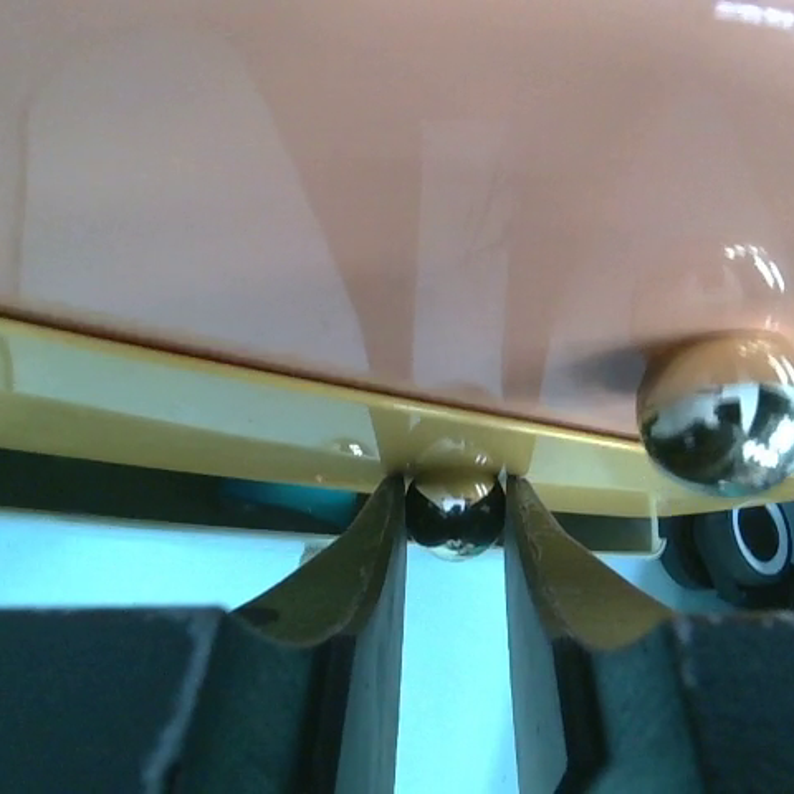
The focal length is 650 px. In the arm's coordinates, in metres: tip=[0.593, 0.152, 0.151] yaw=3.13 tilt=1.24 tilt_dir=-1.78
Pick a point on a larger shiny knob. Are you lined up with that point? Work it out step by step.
Larger shiny knob: pixel (727, 411)
Spot straight below the gripper: (457, 479)
Gap right in the image ≈ -0.009 m (measured in the arm's xy plane; from this camera angle, the point appears right of the landing spot)
Gap up in the image ≈ -0.007 m (measured in the arm's xy plane; from this camera angle, the point appears above the landing spot)
Image right, in the arm's axes = (cos(yaw), sin(yaw)) = (cos(3.13), sin(3.13)) = (-1.000, 0.012)
Image up, in the arm's axes = (-sin(yaw), cos(yaw)) = (-0.012, -1.000)
Move = gap right × image right + gap up × image up = -0.009 × (-1.000, 0.012) + (-0.007) × (-0.012, -1.000) = (0.009, 0.007) m
New position = tip + move = (0.593, 0.152) + (0.009, 0.007) = (0.602, 0.159) m
Length of the move = √(0.009² + 0.007²) = 0.011 m
Lined up (within 0.02 m)? 0.011 < 0.02, so yes
